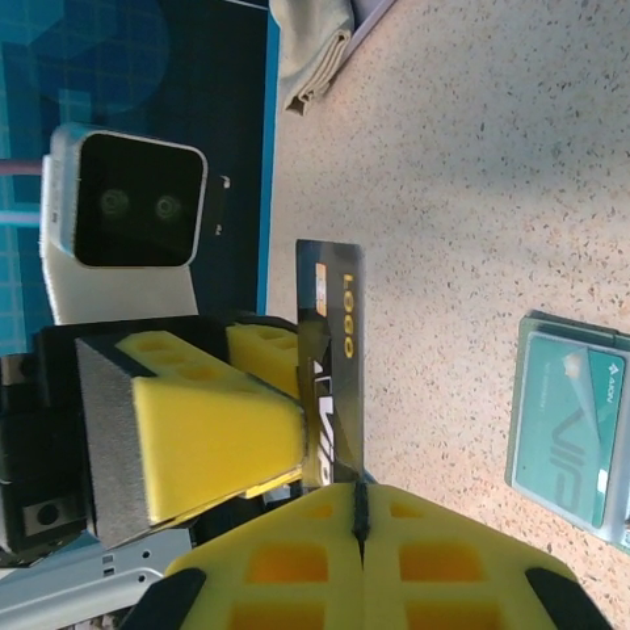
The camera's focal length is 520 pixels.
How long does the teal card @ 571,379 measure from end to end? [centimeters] 8.6cm.
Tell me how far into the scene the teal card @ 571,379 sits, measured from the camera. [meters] 0.260m.
